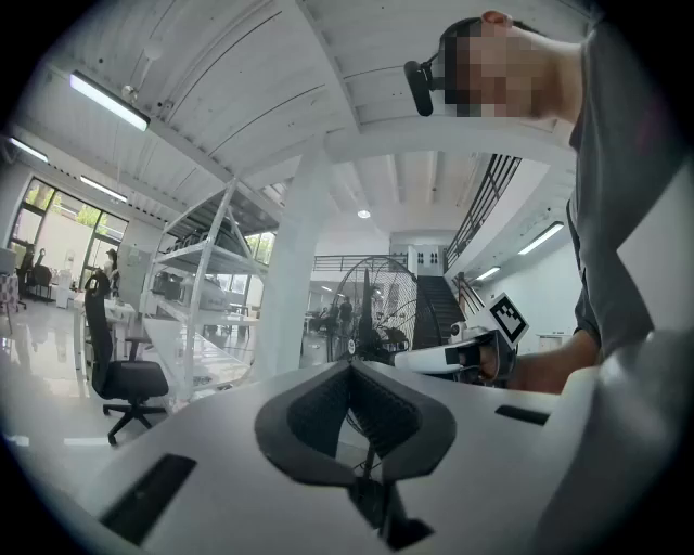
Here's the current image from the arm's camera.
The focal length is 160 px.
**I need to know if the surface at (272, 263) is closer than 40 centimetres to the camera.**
No

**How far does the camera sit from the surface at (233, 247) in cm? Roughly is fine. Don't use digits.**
One hundred four centimetres

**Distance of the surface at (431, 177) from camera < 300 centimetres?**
No

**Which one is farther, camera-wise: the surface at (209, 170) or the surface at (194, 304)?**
The surface at (209, 170)

